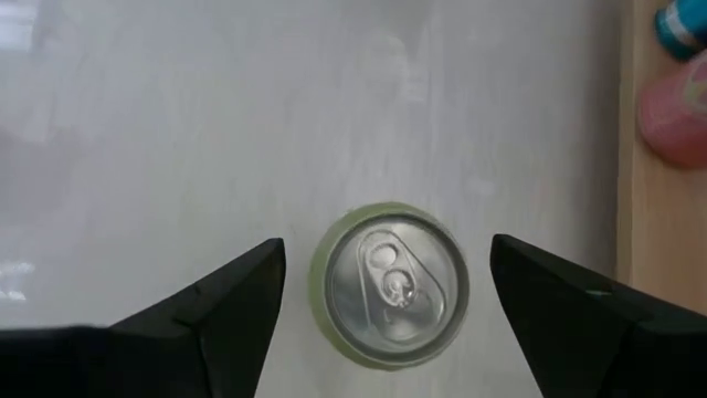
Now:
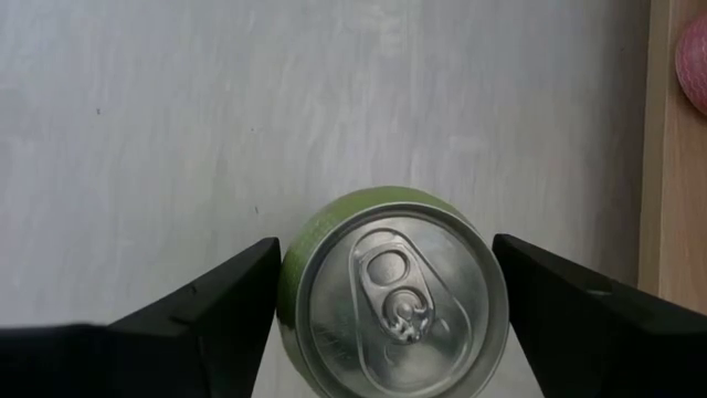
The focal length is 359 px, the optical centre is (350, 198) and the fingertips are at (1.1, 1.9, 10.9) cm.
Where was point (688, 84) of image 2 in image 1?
[649, 134]
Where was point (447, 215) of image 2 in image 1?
[429, 221]
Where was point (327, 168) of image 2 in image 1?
[354, 194]
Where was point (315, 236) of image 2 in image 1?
[334, 235]
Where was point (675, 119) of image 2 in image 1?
[641, 162]
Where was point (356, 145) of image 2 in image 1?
[378, 176]
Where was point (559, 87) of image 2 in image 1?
[550, 135]
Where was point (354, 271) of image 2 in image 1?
[361, 258]
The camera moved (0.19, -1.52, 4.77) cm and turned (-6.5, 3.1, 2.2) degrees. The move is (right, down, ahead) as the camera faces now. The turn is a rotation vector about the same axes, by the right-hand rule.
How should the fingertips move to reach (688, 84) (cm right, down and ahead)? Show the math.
Same point in image 1: (649, 134)
Lens distortion: small
Corrected for the turn = (649, 134) rotated by (6.5, -3.1, -2.2) degrees = (622, 84)
Shift in x = 622 - 688 = -66 px
Pixels from centre = 622 - 350 = 272 px
Depth = (focal length * move right - pixels from centre * move ahead) / shift = (359 * 0.19 - 272 * 4.77) / (-66) = (68.21 - 1297.44) / (-66) = -1229.23 / (-66) = 18.6 cm
Right of the camera: about 17.8 cm
Down from the camera: about -6.0 cm
Offset = (right, down, depth) - fingertips = (17.8, -6.0, 18.6) - (1.1, 1.9, 10.9) = (16.7, -7.9, 7.7) cm
Between the fingers? no
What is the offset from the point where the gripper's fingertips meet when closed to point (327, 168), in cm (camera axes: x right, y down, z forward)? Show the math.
Same point in image 1: (354, 194)
Lens distortion: small
Corrected for the turn = (354, 194) rotated by (6.5, -3.1, -2.2) degrees = (334, 153)
Shift in y = 153 - 168 = -15 px
Pixels from centre = 153 - 198 = -45 px
Depth = (focal length * move down - pixels from centre * move ahead) / shift = (359 * (-1.52) - (-45) * 4.77) / (-15) = (-545.68 - (-214.65)) / (-15) = -331.03 / (-15) = 22.1 cm
Right of the camera = (x - centre x) * depth / focal length = (327 - 350) * 22.1 / 359 = -1.4 cm
Down from the camera = (y - centre y) * depth / focal length = (168 - 198) * 22.1 / 359 = -1.8 cm
Offset = (right, down, depth) - fingertips = (-1.4, -1.8, 22.1) - (1.1, 1.9, 10.9) = (-2.5, -3.7, 11.2) cm
Between the fingers? no
